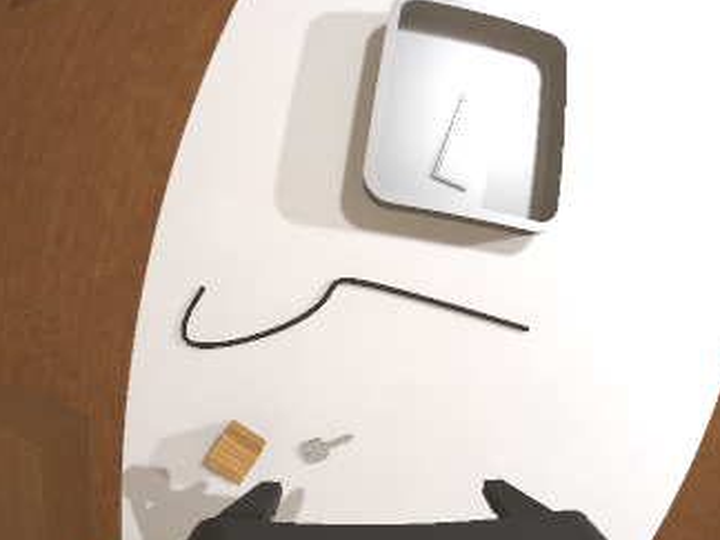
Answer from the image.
Q1. Does the end effector need a leftward or rightward shift to align with the key at (321, 447)? Reply in plain English.
A1. With the gripper as reference, the key at (321, 447) sits to the left.

Q2. what's the forward distance to the tray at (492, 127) from the fingertips along the approach axis
Reply in plain English.
A2. Along where the gripper points, the separation between its tips and the tray is 177 mm.

Q3. How far would the fingers have to move in a straight line to touch the cube at (236, 452)? Reply in plain English.
A3. Distance from the fingertips to the cube at (236, 452): 193 mm.

Q4. Work out how far the gripper fingertips are from the hex key at (447, 145). Reply in plain English.
A4. Measured at the fingertips, my distance to the hex key at (447, 145) is 256 mm.

